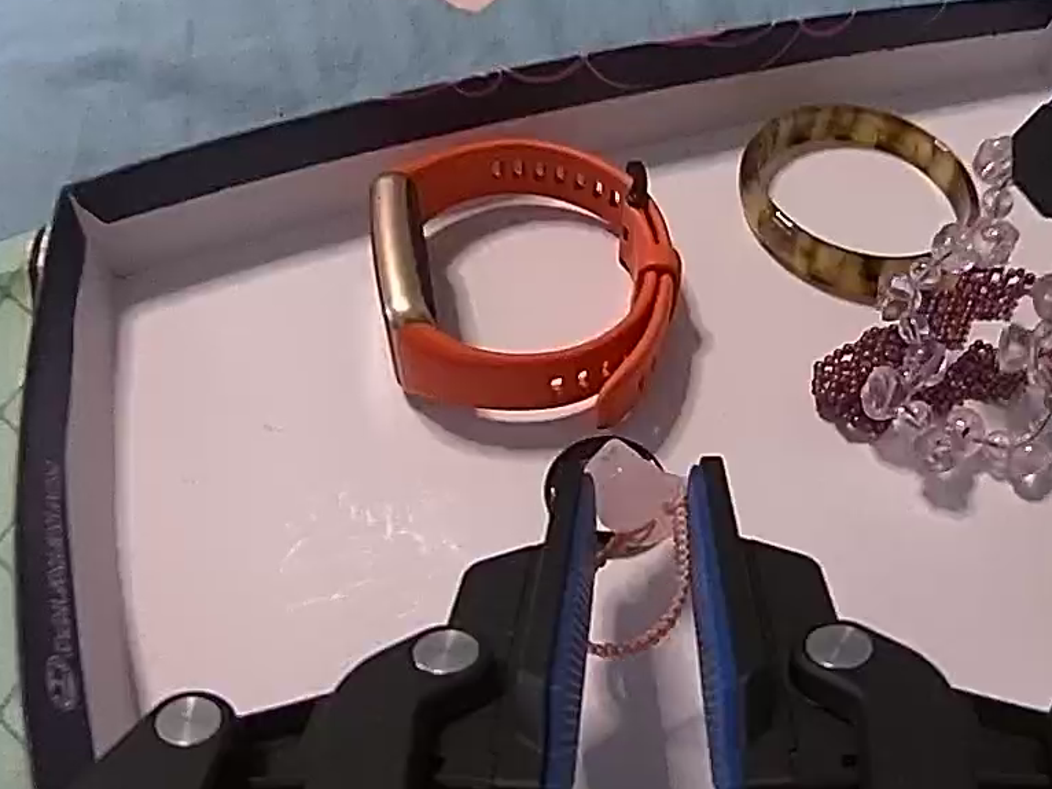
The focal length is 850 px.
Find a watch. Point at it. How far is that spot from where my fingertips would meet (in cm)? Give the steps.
Where the fingertips would meet: pixel (634, 492), depth: about 13.1 cm
Watch: pixel (438, 369), depth: about 15.0 cm
Ahead = object depth - fingertip depth = 15.0 - 13.1 = 1.9 cm
Right of the fingertips: about -3.5 cm
Down from the fingertips: about -1.7 cm
Total distance = sqrt(ahead^2 + right^2 + down^2) = sqrt(1.9^2 + (-3.5)^2 + (-1.7)^2) = 4.3 cm
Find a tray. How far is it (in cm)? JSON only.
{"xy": [241, 512], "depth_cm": 14.5}
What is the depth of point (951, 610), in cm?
13.9
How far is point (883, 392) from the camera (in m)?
0.16
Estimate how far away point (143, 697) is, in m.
0.12
